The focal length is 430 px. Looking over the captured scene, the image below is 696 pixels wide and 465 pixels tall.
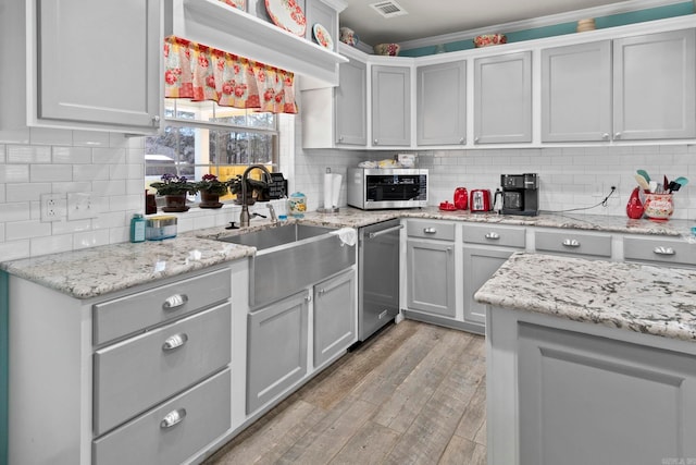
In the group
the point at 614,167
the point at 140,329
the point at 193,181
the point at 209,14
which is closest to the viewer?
the point at 140,329

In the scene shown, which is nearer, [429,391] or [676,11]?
[429,391]

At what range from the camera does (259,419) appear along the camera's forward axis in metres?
2.26

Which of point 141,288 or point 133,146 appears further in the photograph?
point 133,146

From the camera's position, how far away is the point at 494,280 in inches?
55.3

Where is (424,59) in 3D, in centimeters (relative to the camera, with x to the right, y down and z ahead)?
(69, -155, 382)

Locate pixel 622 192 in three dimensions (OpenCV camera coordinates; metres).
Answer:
(2.20, -0.32, 3.42)

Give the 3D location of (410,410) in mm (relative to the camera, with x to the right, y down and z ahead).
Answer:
(345, 979, 2357)

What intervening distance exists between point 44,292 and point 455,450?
1873 mm

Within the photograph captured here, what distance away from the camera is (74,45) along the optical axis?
1604 mm

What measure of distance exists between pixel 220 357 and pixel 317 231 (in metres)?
1.33

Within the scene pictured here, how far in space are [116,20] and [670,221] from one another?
367 cm

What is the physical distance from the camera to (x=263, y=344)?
2.18 metres

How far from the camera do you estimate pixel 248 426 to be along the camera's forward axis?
2.20 m

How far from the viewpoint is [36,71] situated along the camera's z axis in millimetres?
1521

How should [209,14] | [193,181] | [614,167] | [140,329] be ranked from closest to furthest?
[140,329], [209,14], [193,181], [614,167]

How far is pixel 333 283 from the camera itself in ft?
9.05

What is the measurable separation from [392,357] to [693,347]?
84.4 inches

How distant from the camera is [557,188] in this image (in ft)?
12.0

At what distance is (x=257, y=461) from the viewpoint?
1943 millimetres

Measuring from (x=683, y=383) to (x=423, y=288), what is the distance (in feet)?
8.45

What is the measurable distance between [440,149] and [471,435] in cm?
255
